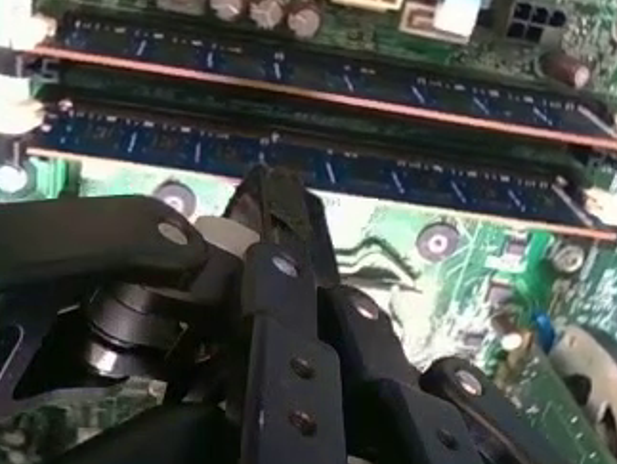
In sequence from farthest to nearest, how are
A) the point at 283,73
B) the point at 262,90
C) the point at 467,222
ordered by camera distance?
1. the point at 467,222
2. the point at 262,90
3. the point at 283,73

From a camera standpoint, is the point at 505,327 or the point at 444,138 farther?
the point at 505,327

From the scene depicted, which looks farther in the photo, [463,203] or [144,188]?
[144,188]

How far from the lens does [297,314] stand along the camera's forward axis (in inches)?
4.15

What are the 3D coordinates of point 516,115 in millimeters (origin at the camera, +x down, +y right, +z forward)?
(-26, 47, 175)

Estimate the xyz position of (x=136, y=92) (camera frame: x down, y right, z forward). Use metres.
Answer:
(-0.034, -0.042, 0.184)

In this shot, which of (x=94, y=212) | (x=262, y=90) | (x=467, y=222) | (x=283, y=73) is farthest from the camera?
(x=467, y=222)

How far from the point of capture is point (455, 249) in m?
0.22

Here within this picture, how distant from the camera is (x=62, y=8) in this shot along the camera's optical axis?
177 millimetres

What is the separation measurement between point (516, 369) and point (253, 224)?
0.12 meters

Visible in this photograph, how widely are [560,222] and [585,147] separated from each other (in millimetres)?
23

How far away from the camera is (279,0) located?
6.67 inches

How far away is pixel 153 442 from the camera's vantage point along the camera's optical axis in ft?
0.25

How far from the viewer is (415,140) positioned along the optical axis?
196 millimetres

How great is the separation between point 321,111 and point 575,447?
0.343 feet

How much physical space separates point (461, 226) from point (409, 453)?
135 mm

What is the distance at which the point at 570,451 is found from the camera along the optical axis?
193mm

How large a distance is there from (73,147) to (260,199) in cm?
5.1

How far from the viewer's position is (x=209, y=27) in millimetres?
176

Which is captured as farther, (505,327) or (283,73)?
(505,327)

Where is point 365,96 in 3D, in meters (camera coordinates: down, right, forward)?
(-0.029, 0.012, 0.165)

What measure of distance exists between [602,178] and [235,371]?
155mm

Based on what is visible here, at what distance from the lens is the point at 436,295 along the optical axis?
0.739 feet
